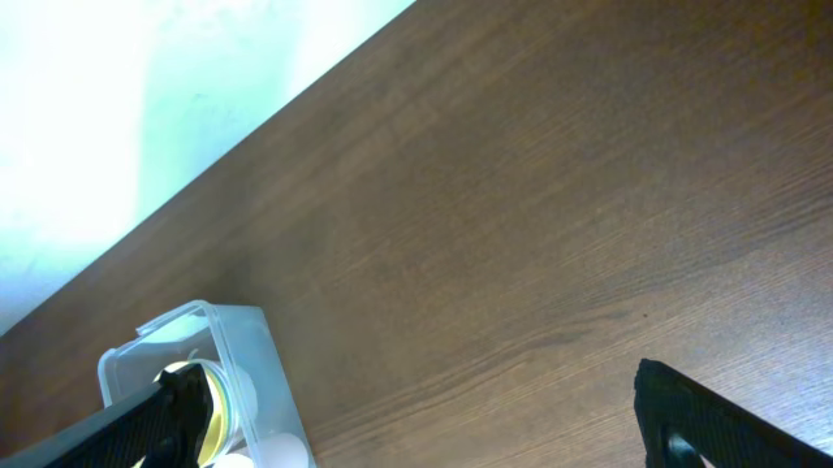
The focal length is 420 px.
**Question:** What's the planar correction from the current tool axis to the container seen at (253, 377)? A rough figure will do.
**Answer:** You'd move 17cm left and 26cm down.

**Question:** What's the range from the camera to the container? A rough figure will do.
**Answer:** It's roughly 45cm from the lens.

